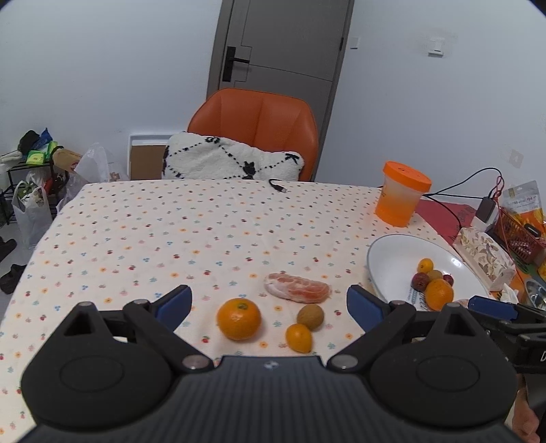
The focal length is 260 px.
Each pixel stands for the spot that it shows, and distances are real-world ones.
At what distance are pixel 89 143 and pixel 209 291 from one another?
168.1cm

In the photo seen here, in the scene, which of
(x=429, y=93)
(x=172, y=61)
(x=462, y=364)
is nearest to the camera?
(x=462, y=364)

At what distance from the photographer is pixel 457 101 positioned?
29.50 inches

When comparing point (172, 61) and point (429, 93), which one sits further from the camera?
point (172, 61)

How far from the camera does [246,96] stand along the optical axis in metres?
0.880

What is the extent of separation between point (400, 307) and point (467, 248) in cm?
45.3

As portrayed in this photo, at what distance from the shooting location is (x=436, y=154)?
0.916 m

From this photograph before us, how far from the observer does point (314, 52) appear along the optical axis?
1.418 meters

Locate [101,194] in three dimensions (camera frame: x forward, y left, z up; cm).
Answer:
(37.6, 29.9, 5.8)

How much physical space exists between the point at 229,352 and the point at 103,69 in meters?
1.726

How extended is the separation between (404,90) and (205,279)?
131.4cm

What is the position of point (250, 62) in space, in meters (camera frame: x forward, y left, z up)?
(1.363, 0.128, 1.049)

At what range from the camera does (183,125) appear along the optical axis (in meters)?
1.492

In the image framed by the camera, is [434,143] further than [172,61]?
No

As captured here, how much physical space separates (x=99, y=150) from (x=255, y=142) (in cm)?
99.5

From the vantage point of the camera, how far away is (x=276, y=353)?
0.208m

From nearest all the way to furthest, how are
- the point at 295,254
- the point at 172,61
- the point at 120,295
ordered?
the point at 120,295 < the point at 295,254 < the point at 172,61

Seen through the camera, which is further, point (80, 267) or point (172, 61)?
point (172, 61)

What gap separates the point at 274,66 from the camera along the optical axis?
141.9 cm

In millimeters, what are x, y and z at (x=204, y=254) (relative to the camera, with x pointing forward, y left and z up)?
(304, 81, -33)

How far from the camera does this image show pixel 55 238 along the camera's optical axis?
0.858ft

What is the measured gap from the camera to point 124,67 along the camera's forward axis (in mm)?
1137

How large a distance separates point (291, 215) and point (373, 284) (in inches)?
8.12
